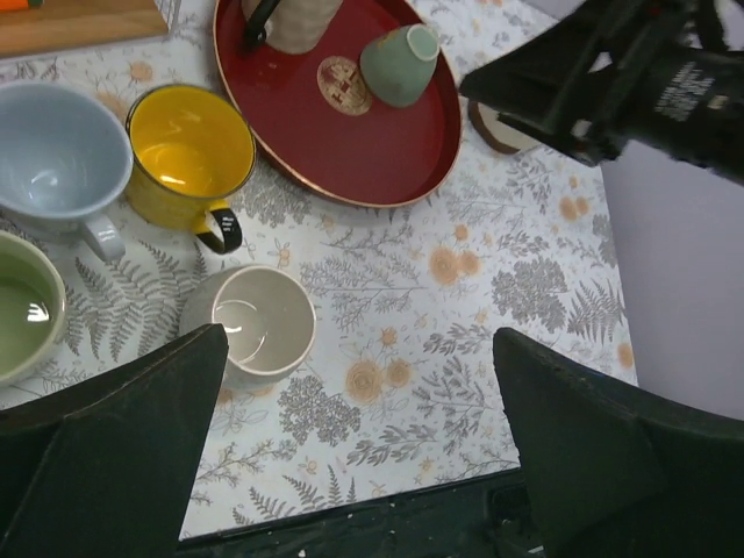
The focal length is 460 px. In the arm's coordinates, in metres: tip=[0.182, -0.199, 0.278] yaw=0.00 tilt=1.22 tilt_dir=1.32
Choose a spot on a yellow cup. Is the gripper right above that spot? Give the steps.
Yellow cup: at (192, 142)
Spot straight below the gripper: (178, 379)
Error right in the image: about -0.016 m, after correcting for the viewing angle (in raw pixels, the point is right of the landing spot)
Error up in the image: about 0.193 m
Image right, in the arm's axes = (cos(yaw), sin(yaw)) = (cos(0.00), sin(0.00)) = (1.000, 0.000)
Image up, in the arm's axes = (-sin(yaw), cos(yaw)) = (0.000, 1.000)
Move = error right * image right + error up * image up = -0.016 * (1.000, 0.000) + 0.193 * (0.000, 1.000) = (-0.016, 0.193) m
Target = tip + move = (0.182, -0.199) + (-0.016, 0.193) = (0.166, -0.006) m
Distance to move = sqrt((-0.016)^2 + 0.193^2) = 0.194 m
Lined up (within 0.02 m)? 0.194 >= 0.02, so no
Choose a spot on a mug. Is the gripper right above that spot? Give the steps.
Mug: at (65, 154)
Spot straight below the gripper: (178, 379)
Error right in the image: about -0.100 m
Error up in the image: about 0.145 m
Image right, in the arm's axes = (cos(yaw), sin(yaw)) = (cos(0.00), sin(0.00)) = (1.000, 0.000)
Image up, in the arm's axes = (-sin(yaw), cos(yaw)) = (0.000, 1.000)
Move = error right * image right + error up * image up = -0.100 * (1.000, 0.000) + 0.145 * (0.000, 1.000) = (-0.100, 0.145) m
Target = tip + move = (0.182, -0.199) + (-0.100, 0.145) = (0.082, -0.054) m
Distance to move = sqrt((-0.100)^2 + 0.145^2) = 0.176 m
Lined up (within 0.02 m)? 0.176 >= 0.02, so no
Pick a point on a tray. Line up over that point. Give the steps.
Tray: at (367, 154)
Spot straight below the gripper: (178, 379)
Error right in the image: about 0.169 m
Error up in the image: about 0.249 m
Image right, in the arm's axes = (cos(yaw), sin(yaw)) = (cos(0.00), sin(0.00)) = (1.000, 0.000)
Image up, in the arm's axes = (-sin(yaw), cos(yaw)) = (0.000, 1.000)
Move = error right * image right + error up * image up = 0.169 * (1.000, 0.000) + 0.249 * (0.000, 1.000) = (0.169, 0.249) m
Target = tip + move = (0.182, -0.199) + (0.169, 0.249) = (0.351, 0.050) m
Distance to move = sqrt(0.169^2 + 0.249^2) = 0.301 m
Lined up before moving (within 0.02 m)? 0.301 >= 0.02, so no
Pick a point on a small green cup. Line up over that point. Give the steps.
Small green cup: at (396, 63)
Spot straight below the gripper: (178, 379)
Error right in the image: about 0.177 m
Error up in the image: about 0.342 m
Image right, in the arm's axes = (cos(yaw), sin(yaw)) = (cos(0.00), sin(0.00)) = (1.000, 0.000)
Image up, in the arm's axes = (-sin(yaw), cos(yaw)) = (0.000, 1.000)
Move = error right * image right + error up * image up = 0.177 * (1.000, 0.000) + 0.342 * (0.000, 1.000) = (0.177, 0.342) m
Target = tip + move = (0.182, -0.199) + (0.177, 0.342) = (0.359, 0.143) m
Distance to move = sqrt(0.177^2 + 0.342^2) = 0.385 m
Lined up before moving (within 0.02 m)? 0.385 >= 0.02, so no
